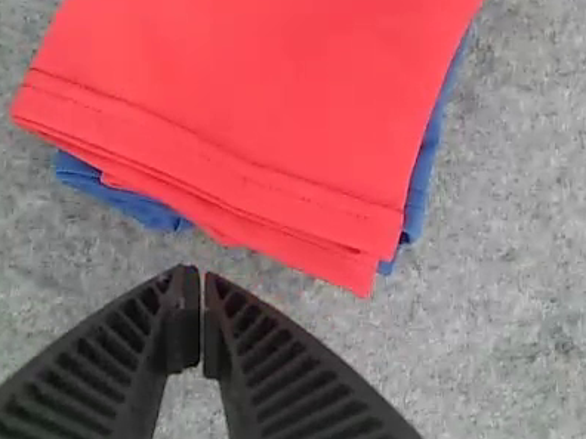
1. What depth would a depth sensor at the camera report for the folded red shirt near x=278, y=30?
226 millimetres
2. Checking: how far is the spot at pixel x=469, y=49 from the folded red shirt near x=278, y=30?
114 millimetres
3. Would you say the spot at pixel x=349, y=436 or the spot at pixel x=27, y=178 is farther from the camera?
the spot at pixel x=27, y=178
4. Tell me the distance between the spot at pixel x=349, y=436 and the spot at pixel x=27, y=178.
204 millimetres
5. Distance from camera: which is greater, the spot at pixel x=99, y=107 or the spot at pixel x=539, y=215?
the spot at pixel x=539, y=215
